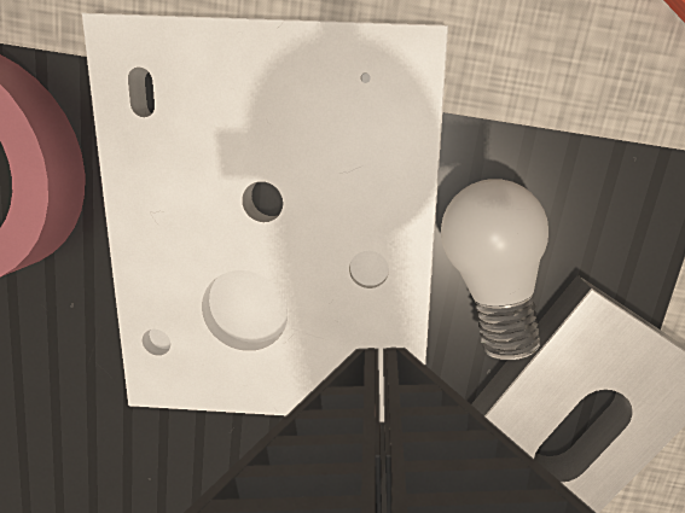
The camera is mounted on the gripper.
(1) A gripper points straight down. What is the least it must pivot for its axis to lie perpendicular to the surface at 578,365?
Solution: approx. 0°
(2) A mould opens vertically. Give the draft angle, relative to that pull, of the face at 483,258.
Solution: approx. 66°
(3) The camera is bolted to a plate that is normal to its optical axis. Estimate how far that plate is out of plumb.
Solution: approx. 71°
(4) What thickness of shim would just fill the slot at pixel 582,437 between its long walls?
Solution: approx. 0.027 meters
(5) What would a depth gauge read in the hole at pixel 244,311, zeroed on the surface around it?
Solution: approx. 0.009 meters
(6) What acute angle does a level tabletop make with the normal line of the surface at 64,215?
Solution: approx. 0°
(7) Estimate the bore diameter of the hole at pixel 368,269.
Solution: approx. 0.018 meters
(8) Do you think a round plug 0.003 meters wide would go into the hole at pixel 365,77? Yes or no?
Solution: yes
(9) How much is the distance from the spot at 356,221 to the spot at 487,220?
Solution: approx. 0.060 meters
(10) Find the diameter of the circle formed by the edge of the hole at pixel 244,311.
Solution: approx. 0.041 meters
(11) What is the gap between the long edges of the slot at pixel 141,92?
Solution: approx. 0.011 meters
